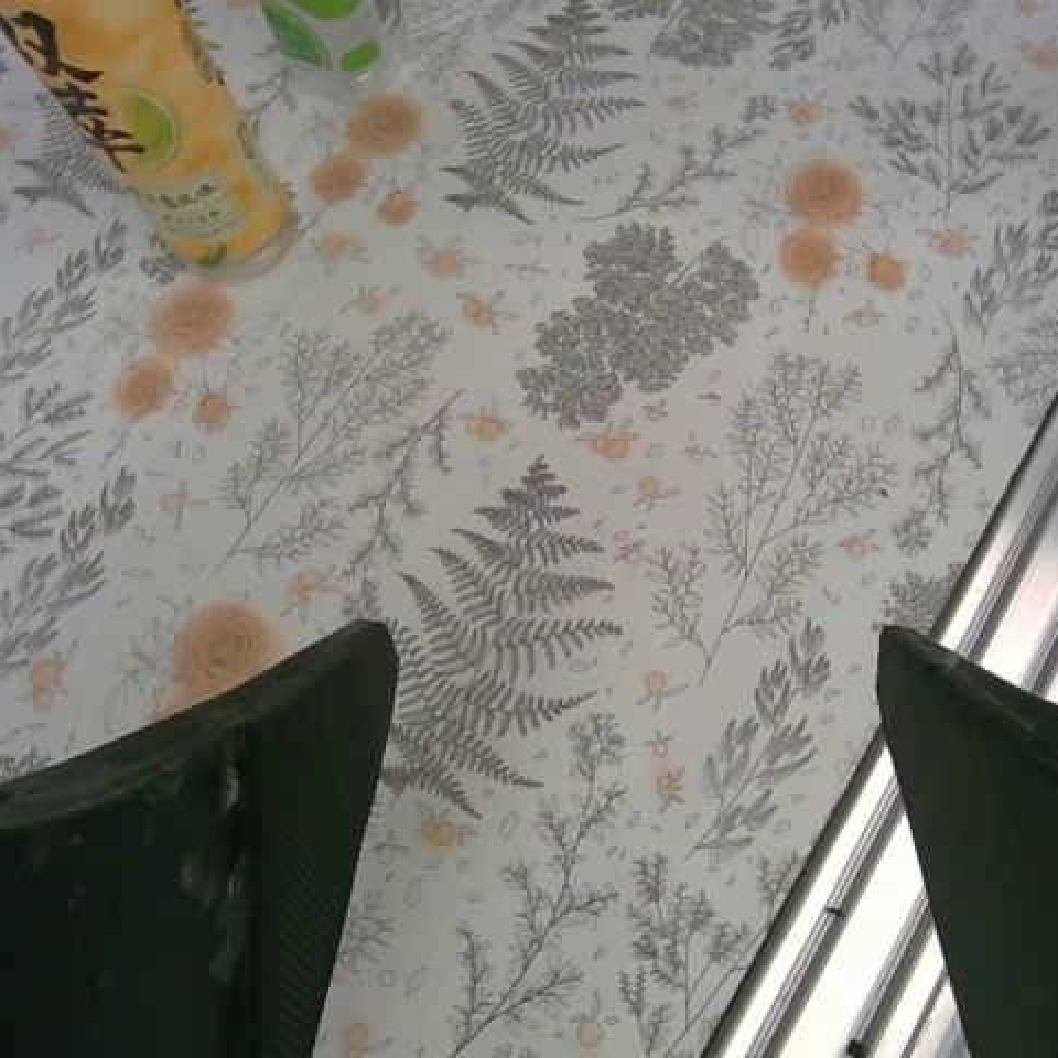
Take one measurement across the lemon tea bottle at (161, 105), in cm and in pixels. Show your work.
Real size: about 5.9 cm
Opposite edges: (100, 153), (214, 65)
Size in pixels = sqrt((214 - 100)^2 + (153 - 65)^2) = 144 px
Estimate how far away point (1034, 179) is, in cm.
44.6
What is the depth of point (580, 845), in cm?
34.8
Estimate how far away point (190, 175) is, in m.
0.367
